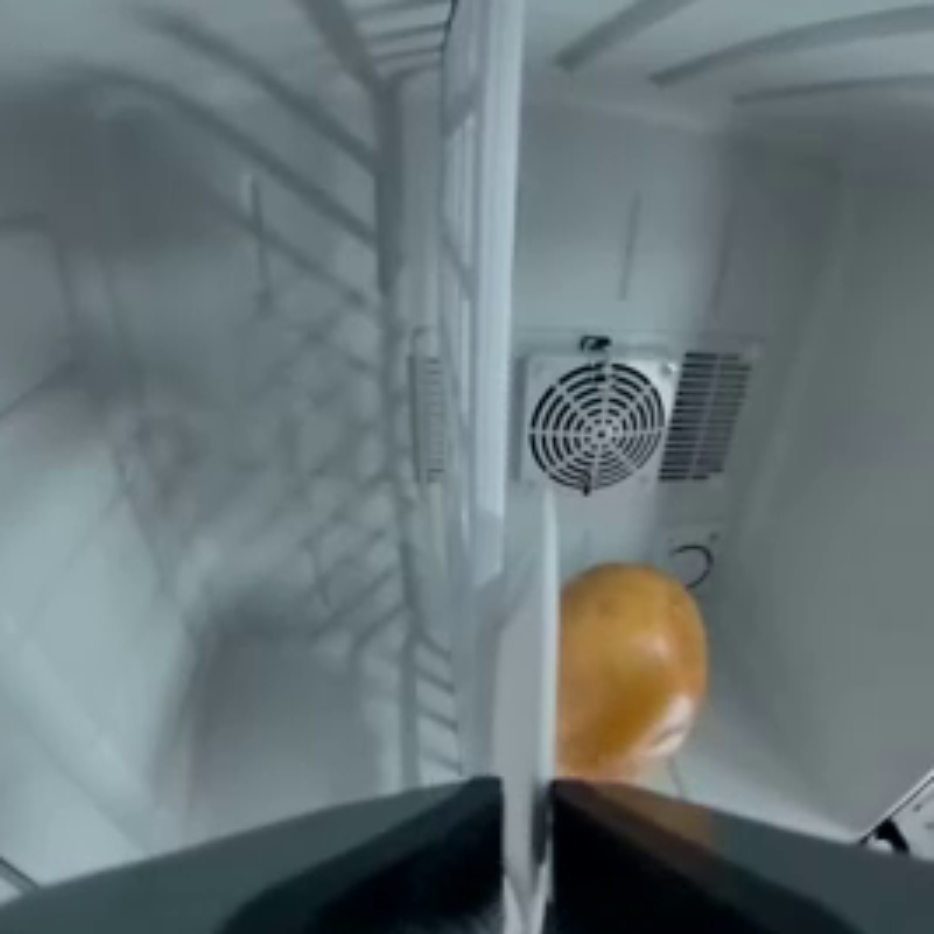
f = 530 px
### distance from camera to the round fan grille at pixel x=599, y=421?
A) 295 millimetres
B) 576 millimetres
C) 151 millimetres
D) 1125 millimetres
A

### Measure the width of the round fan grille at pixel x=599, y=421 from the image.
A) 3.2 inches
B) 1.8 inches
A

